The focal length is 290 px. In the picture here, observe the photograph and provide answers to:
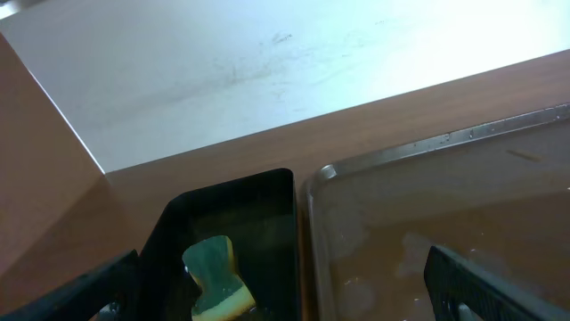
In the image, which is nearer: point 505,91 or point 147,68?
point 505,91

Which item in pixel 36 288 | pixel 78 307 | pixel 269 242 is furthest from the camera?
pixel 36 288

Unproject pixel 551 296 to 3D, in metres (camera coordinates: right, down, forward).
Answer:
(0.195, 0.099, 0.210)

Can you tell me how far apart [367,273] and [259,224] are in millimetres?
153

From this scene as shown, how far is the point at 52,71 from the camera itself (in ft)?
1.908

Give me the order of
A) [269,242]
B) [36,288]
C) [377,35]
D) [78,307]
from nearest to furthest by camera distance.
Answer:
[78,307]
[269,242]
[36,288]
[377,35]

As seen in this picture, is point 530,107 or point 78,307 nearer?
point 78,307

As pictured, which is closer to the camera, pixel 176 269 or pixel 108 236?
pixel 176 269

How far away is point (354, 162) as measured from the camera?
1.359 ft

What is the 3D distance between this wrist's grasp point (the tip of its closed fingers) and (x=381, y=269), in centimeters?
20.7

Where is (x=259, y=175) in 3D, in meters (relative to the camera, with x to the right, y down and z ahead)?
(-0.036, 0.019, 0.390)

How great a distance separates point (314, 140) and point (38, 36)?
562mm

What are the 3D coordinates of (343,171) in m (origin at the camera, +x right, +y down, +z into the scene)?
(0.081, 0.015, 0.413)

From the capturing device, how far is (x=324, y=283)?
0.272 m

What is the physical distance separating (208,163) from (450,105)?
1.482ft

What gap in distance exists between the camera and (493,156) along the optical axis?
0.349 m

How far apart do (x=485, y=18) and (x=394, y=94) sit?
194 millimetres

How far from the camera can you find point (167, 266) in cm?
35.0

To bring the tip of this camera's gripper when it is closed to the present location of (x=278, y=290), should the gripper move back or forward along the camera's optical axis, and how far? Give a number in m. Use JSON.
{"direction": "forward", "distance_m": 0.187}

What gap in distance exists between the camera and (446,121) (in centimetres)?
44.7

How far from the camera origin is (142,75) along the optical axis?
581 mm

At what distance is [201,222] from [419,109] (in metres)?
0.408

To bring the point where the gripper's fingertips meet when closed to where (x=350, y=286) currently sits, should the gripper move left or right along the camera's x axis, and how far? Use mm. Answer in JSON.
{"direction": "right", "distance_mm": 60}

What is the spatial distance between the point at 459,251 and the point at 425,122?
25.8 centimetres

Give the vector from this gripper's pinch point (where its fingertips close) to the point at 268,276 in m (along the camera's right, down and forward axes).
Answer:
(-0.017, 0.086, 0.204)

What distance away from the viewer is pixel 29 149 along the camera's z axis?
21.89 inches

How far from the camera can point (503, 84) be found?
0.493 meters
